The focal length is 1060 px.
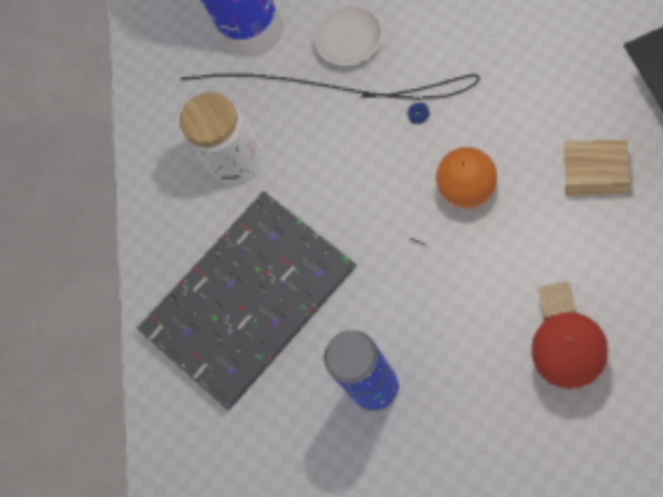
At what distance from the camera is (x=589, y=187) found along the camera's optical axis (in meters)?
1.137

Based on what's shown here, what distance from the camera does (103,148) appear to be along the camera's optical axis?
225.8cm

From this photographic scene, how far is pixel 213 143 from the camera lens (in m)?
1.162

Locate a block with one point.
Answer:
(596, 166)

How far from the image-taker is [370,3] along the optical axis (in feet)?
4.286

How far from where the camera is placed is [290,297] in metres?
1.176

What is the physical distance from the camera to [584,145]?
3.751 feet

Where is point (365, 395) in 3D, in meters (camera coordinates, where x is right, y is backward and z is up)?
(0.034, -1.053, -0.146)

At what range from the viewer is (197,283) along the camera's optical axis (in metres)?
1.207

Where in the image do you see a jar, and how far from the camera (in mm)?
[220, 138], 1159 mm

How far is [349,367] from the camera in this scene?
39.62 inches
